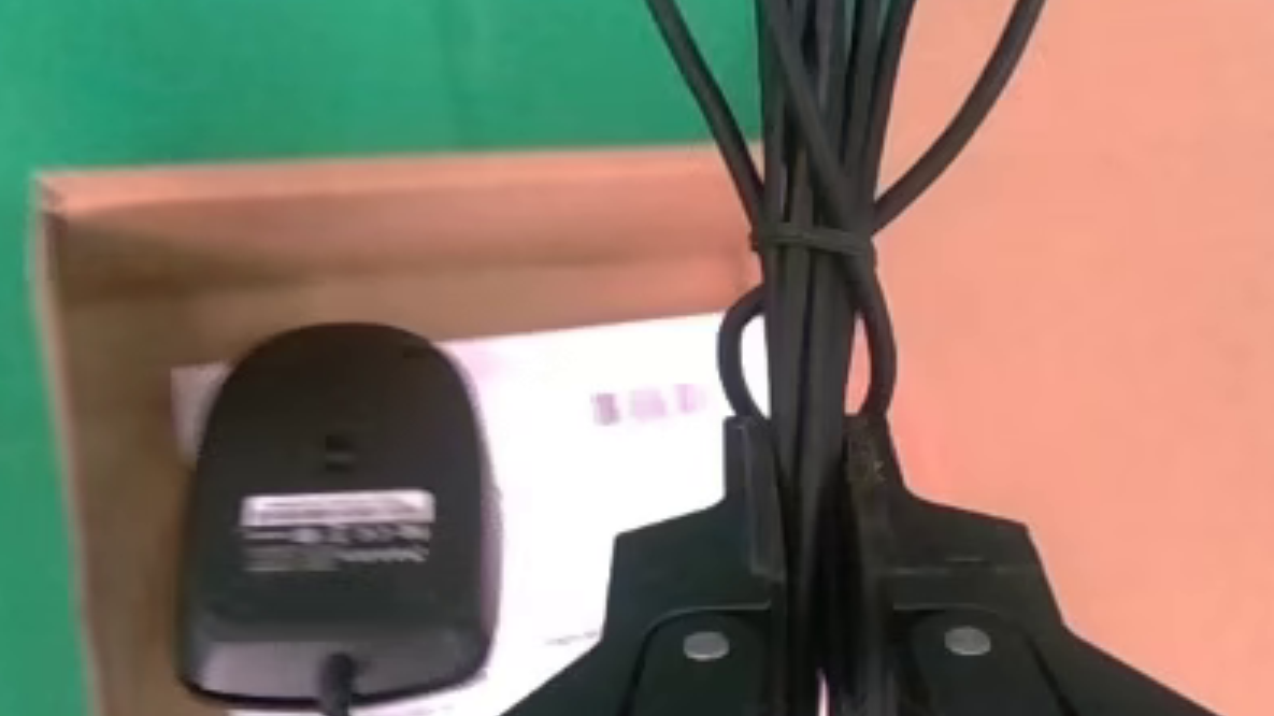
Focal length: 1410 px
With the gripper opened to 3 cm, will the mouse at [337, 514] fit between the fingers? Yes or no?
No
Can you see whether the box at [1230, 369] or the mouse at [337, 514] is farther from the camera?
The box
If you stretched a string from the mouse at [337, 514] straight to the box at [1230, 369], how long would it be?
23.0 cm
